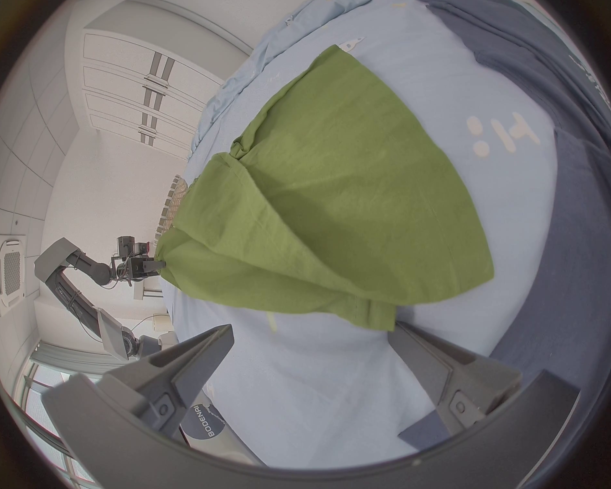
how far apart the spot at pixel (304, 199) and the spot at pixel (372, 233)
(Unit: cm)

6.0cm

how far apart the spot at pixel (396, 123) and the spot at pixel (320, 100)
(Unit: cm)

9.3cm

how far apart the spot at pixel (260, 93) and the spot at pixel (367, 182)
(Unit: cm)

41.4cm

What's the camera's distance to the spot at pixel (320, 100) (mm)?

140mm

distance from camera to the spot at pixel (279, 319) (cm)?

13.1cm

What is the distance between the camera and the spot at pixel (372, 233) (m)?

0.094m

